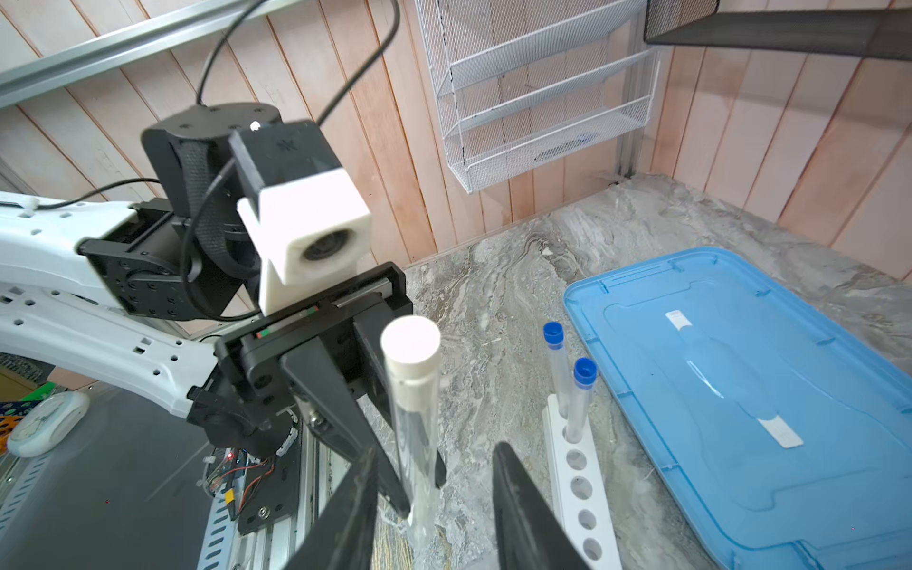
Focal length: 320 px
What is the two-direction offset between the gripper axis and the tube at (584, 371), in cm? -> Right 11.3 centimeters, down 7.4 centimeters
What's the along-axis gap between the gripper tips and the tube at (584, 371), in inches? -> 4.6 inches
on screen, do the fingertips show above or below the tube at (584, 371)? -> Below
